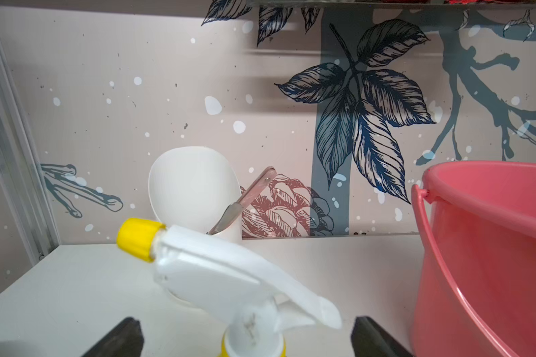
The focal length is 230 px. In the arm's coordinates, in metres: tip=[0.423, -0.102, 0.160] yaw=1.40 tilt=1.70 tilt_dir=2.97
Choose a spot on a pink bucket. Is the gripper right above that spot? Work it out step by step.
Pink bucket: pixel (515, 291)
Spot straight below the gripper: (247, 325)
Gap right in the picture ≈ 0.163 m
Gap up in the picture ≈ 0.039 m
Picture right, in the arm's axes = (cos(yaw), sin(yaw)) = (cos(1.40), sin(1.40)) = (0.170, 0.985)
Picture up, in the arm's axes = (-sin(yaw), cos(yaw)) = (-0.985, 0.170)
Move = gap right × picture right + gap up × picture up = 0.163 × (0.170, 0.985) + 0.039 × (-0.985, 0.170) = (-0.011, 0.167) m
Target = tip + move = (0.423, -0.102) + (-0.011, 0.167) = (0.412, 0.065) m
Length of the move = √((-0.011)² + 0.167²) = 0.167 m
Lined up (within 0.02 m)? 0.167 ≥ 0.02, so no
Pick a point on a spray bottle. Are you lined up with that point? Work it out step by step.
Spray bottle: pixel (210, 271)
Spot straight below the gripper: (247, 325)
Gap right in the picture ≈ -0.015 m
Gap up in the picture ≈ -0.003 m
Picture right, in the arm's axes = (cos(yaw), sin(yaw)) = (cos(1.40), sin(1.40)) = (0.170, 0.985)
Picture up, in the arm's axes = (-sin(yaw), cos(yaw)) = (-0.985, 0.170)
Move = gap right × picture right + gap up × picture up = -0.015 × (0.170, 0.985) + (-0.003) × (-0.985, 0.170) = (0.000, -0.015) m
Target = tip + move = (0.423, -0.102) + (0.000, -0.015) = (0.423, -0.117) m
Length of the move = √(0.000² + (-0.015)²) = 0.015 m
Lined up (within 0.02 m)? 0.015 < 0.02, so yes
